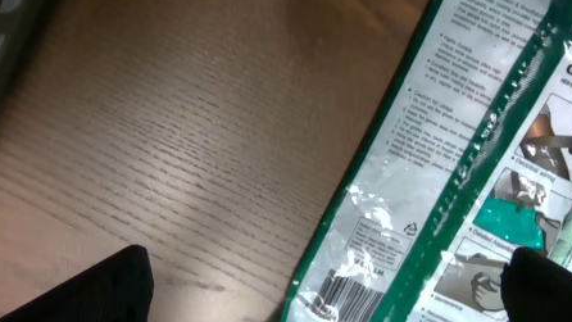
(1) Let me know whether the printed barcode exceeds 0.02 m in width. Answer yes or no.
Solution: Yes.
(2) Estimate how far from the lens the printed barcode is. Give it in m.
Solution: 0.251
